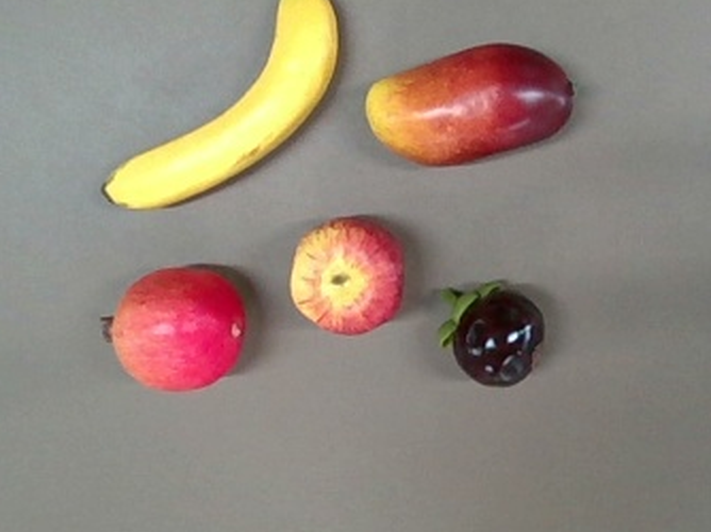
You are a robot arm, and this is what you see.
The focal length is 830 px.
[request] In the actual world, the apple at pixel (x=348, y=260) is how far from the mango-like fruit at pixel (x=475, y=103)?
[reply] 11.6 cm
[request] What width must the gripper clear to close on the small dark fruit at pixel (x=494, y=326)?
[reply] 6.1 cm
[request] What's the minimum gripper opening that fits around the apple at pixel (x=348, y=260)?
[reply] 6.5 cm
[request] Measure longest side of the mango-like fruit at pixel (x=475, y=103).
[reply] 11.9 cm
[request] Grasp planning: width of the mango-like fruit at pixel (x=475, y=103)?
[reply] 6.1 cm
